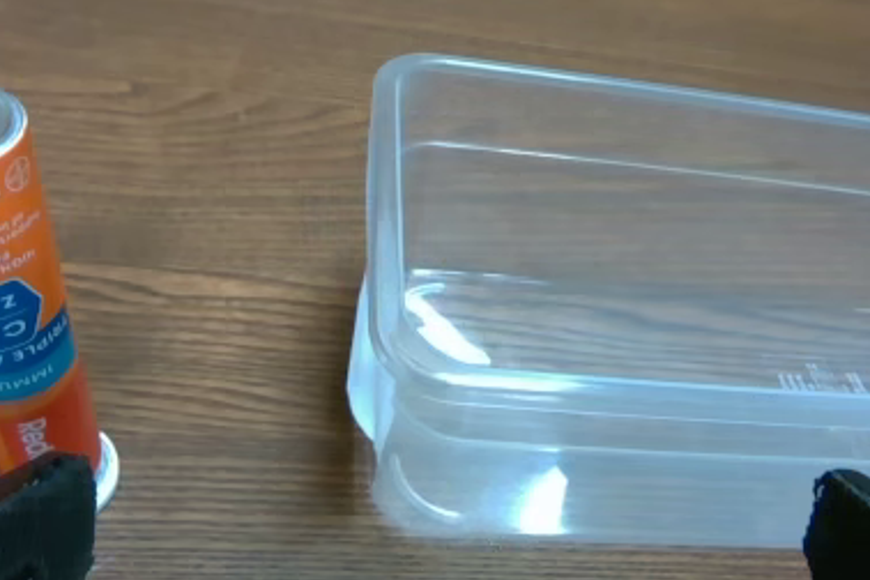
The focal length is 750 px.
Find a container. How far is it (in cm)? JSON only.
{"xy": [700, 279], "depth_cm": 32.4}
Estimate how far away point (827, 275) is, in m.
0.321
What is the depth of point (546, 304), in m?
0.317
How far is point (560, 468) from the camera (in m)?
0.204
